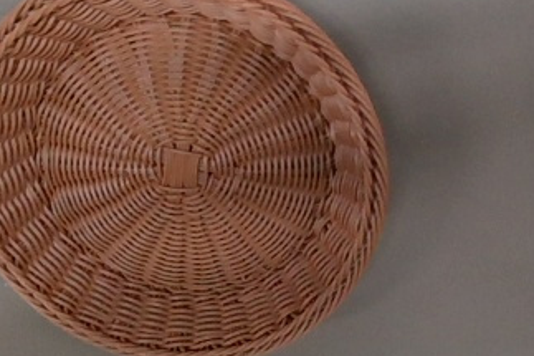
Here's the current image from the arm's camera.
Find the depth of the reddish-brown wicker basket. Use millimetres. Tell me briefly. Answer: Maybe 464 mm.
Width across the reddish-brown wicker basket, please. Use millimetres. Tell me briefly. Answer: My estimate is 289 mm.
